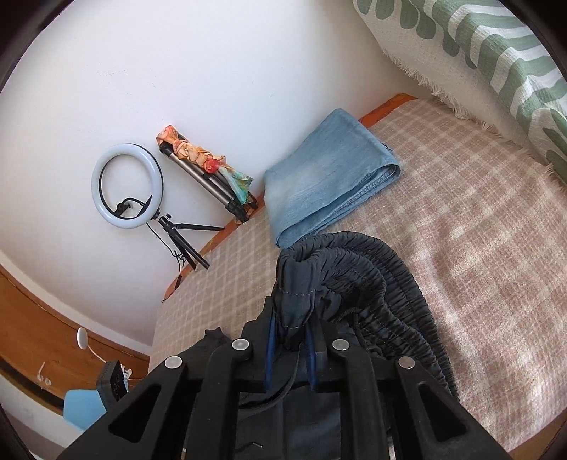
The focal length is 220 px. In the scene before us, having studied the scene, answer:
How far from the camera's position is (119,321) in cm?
123.5

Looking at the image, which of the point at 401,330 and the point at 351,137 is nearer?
the point at 401,330

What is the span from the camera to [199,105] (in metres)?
0.406

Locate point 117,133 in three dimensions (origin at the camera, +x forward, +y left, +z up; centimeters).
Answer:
(40.0, 45.8, 30.4)

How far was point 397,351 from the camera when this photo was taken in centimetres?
12.9

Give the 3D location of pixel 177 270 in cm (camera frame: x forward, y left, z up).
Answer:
(83.0, 45.3, -10.4)

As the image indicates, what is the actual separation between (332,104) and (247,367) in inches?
21.20

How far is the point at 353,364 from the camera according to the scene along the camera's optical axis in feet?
0.208

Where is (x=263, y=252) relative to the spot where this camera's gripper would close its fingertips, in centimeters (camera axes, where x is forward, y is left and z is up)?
(30.4, 4.5, 2.2)

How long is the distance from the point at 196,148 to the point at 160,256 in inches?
20.25

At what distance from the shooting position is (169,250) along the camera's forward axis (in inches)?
29.30

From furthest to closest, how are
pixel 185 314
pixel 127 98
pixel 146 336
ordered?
pixel 146 336 > pixel 185 314 > pixel 127 98

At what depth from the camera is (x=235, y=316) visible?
39.1 centimetres

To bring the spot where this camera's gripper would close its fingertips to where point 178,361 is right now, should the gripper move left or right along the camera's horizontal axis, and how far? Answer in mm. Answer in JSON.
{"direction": "left", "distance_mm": 40}

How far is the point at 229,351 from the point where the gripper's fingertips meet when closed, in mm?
63

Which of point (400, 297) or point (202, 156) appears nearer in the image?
point (400, 297)

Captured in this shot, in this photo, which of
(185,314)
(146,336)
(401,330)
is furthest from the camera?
(146,336)

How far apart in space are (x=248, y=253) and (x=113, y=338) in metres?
1.932

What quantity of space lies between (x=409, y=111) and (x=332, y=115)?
0.547ft

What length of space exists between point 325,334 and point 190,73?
1.802 ft

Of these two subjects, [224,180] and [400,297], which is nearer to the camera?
[400,297]

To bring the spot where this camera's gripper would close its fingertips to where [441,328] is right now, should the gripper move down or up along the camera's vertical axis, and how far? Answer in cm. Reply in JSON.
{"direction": "down", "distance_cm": 4.1}

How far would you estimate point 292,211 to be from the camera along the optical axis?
0.350 metres

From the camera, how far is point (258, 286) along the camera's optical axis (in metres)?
0.389

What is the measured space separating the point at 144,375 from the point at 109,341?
442mm

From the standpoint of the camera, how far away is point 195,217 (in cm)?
63.8

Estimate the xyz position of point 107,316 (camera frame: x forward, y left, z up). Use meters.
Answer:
(1.185, 1.365, -0.540)
